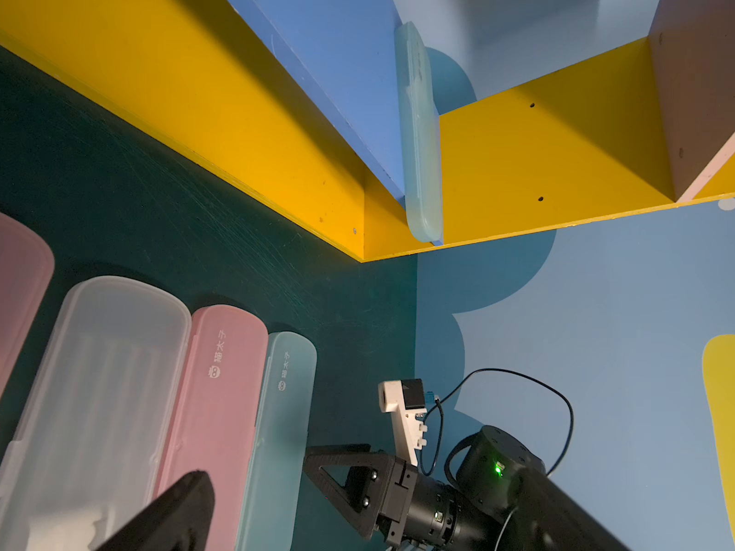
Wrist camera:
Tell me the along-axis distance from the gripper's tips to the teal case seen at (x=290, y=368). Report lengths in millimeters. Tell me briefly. About 204 mm, forward only.
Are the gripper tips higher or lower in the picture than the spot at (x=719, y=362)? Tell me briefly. The gripper tips are lower in the picture.
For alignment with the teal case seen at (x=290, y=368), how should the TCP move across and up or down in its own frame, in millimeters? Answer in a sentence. It's 81 mm to the left and 125 mm down.
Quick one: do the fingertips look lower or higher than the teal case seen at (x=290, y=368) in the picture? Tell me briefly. The fingertips are lower in the picture.
